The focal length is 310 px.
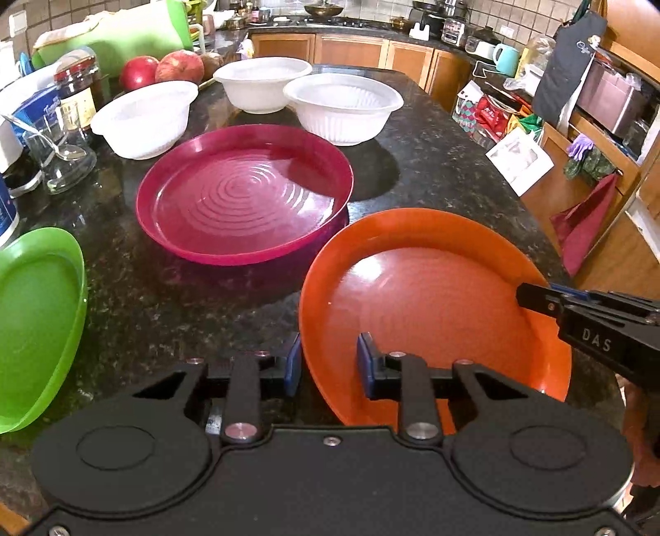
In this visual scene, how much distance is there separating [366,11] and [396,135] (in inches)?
113.61

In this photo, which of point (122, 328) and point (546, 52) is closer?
point (122, 328)

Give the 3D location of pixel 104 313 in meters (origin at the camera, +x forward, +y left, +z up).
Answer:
(0.170, 0.161, -0.032)

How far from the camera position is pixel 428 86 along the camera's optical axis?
230.5cm

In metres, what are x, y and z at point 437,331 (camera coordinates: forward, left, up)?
(0.178, -0.063, -0.038)

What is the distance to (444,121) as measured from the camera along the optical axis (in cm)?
40.9

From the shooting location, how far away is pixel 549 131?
3.831ft

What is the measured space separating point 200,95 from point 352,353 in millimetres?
462

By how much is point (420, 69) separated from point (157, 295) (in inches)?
109.24

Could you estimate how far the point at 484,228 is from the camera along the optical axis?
21.0cm

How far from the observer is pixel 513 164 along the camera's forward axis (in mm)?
1301

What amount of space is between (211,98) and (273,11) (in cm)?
265.6

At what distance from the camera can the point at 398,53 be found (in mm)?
2048

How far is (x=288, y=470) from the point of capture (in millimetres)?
48

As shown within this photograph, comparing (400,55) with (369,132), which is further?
(400,55)

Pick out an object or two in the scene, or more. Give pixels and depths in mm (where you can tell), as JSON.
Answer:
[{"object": "green plate", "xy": [37, 322]}, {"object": "pink plate", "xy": [243, 194], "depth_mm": 253}, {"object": "orange plate", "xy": [417, 305], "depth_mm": 188}, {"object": "spoon", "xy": [64, 155]}, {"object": "jar", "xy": [81, 93]}]

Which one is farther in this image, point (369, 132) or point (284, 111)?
point (284, 111)

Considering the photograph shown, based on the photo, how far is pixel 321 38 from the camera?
1.903m
